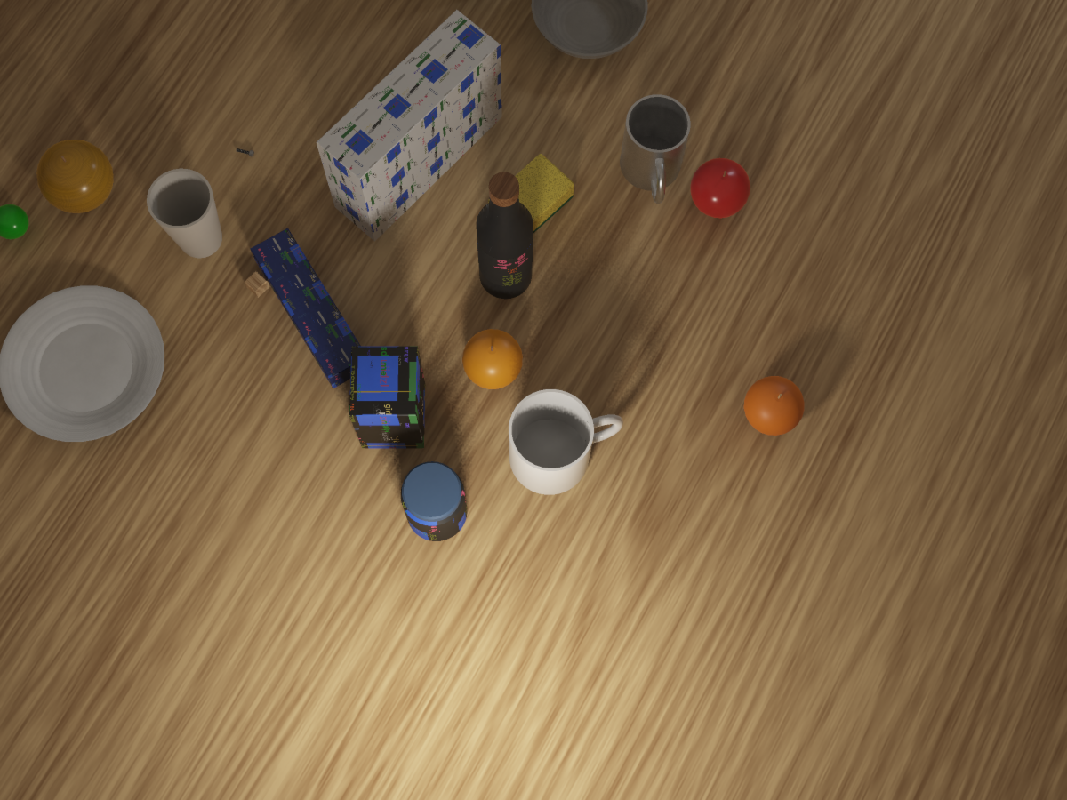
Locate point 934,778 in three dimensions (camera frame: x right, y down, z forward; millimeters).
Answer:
(413, 389, 1459)

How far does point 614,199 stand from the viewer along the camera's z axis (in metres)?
1.65

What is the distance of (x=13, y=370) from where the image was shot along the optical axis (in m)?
1.56

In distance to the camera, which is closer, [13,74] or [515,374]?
[515,374]

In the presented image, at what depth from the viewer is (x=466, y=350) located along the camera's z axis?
1.54 meters

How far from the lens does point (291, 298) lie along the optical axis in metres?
1.57

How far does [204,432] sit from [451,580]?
0.32 metres

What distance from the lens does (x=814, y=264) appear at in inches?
63.98

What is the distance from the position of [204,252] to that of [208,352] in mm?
115

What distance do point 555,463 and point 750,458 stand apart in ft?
0.71

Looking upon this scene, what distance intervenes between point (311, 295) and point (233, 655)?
39.8 centimetres

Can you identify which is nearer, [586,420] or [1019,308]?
[586,420]

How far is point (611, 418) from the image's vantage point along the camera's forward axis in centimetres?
147.6

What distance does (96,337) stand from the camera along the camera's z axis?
158.5cm

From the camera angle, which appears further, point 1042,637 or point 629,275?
point 629,275

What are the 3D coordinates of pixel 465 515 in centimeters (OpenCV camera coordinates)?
(-7.2, 12.2, 150.8)

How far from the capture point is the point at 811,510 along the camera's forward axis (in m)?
1.54
